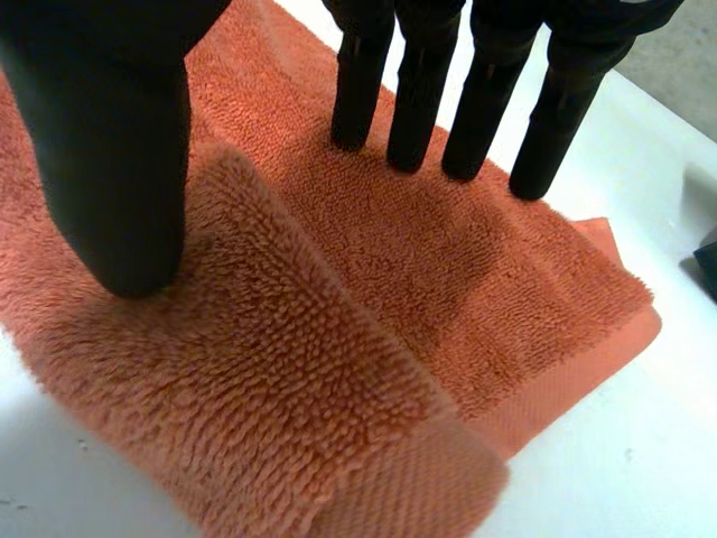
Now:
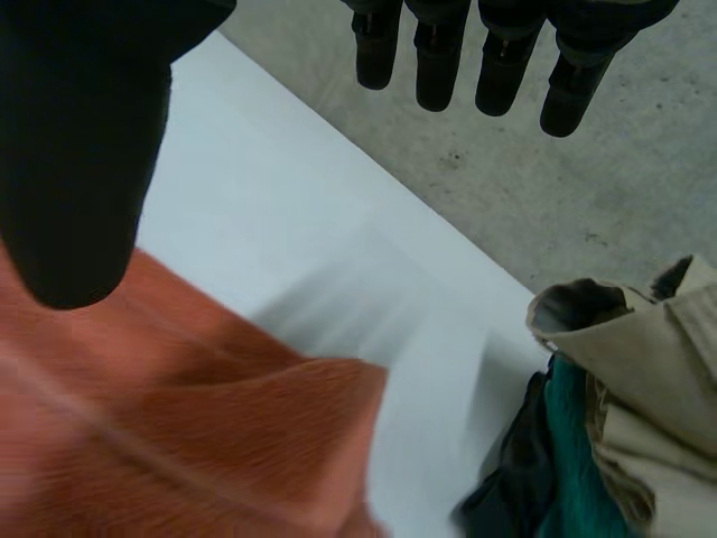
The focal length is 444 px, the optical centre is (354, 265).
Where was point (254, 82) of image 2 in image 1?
out of view
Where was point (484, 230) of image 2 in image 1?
[669, 82]
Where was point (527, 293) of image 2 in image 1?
out of view
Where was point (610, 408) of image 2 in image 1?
out of view
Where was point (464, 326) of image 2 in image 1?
[662, 153]
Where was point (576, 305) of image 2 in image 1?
out of view
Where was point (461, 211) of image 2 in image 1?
[642, 64]
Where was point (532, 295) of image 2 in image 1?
out of view
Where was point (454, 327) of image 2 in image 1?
[653, 151]
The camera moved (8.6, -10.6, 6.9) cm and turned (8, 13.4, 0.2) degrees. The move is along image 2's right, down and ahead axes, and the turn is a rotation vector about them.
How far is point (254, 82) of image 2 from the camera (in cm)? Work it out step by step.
In image 1: out of view, so can't triangulate
Estimated depth ≈ 61.1 cm
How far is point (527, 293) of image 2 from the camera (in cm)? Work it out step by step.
In image 1: out of view, so can't triangulate
Estimated depth ≈ 60.2 cm
